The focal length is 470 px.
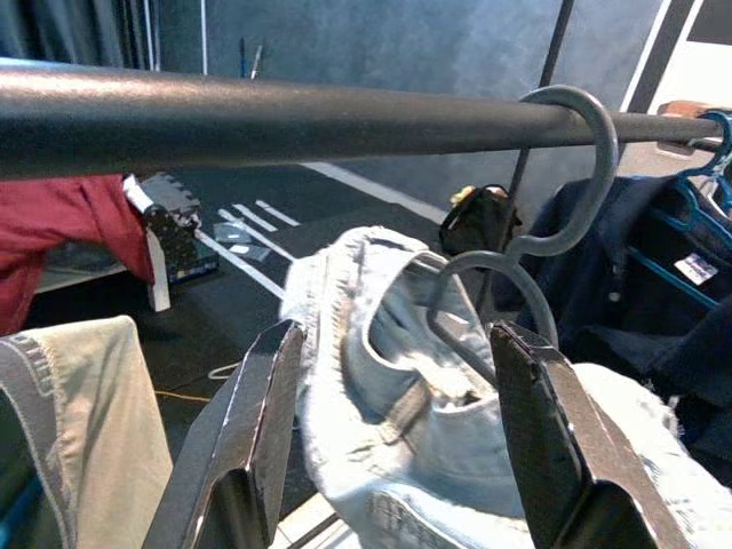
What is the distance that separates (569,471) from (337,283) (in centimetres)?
24.5

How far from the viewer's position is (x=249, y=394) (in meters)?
0.078

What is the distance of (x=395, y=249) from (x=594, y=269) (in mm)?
340

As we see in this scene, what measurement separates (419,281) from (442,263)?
2.3 centimetres

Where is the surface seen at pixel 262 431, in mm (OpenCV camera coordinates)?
(-17, 25, 73)

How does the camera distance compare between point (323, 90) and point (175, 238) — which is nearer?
point (323, 90)

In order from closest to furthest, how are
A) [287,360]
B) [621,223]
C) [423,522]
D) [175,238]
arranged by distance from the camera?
1. [287,360]
2. [423,522]
3. [621,223]
4. [175,238]

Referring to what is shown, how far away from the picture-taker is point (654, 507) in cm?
6.2

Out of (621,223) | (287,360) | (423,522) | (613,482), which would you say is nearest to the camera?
(613,482)

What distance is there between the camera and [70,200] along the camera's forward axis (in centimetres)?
104.2

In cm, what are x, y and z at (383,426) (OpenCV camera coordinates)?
(0.9, 9.0, 27.2)

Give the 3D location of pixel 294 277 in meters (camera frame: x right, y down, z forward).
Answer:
(-0.054, 0.003, 0.336)

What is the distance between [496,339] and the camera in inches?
4.13

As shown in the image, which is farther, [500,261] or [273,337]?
[500,261]

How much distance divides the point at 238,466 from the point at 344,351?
22.0 centimetres

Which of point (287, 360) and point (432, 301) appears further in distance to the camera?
point (432, 301)

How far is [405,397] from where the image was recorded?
271 millimetres

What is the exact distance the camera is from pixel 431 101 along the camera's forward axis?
133 mm

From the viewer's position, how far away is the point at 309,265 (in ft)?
1.089

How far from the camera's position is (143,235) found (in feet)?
3.608

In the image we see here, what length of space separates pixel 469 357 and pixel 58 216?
3.412ft

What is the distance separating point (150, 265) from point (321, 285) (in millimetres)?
967

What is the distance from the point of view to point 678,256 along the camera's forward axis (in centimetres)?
53.7
